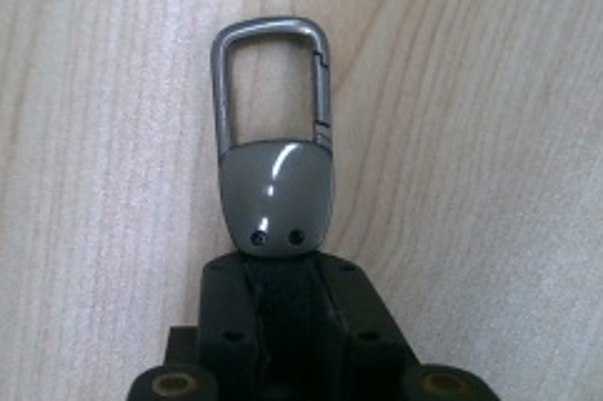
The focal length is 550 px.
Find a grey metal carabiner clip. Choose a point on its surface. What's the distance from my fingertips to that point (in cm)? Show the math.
Where the fingertips would meet: pixel (269, 304), depth: about 11.4 cm
Grey metal carabiner clip: pixel (276, 174), depth: about 8.3 cm
Ahead = object depth - fingertip depth = 8.3 - 11.4 = -3.1 cm
Right of the fingertips: about -0.1 cm
Down from the fingertips: about -2.2 cm
Distance = sqrt(ahead^2 + right^2 + down^2) = sqrt((-3.1)^2 + (-0.1)^2 + (-2.2)^2) = 3.8 cm
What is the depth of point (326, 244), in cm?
10.7
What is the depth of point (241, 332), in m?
0.075
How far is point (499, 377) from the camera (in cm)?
11.2
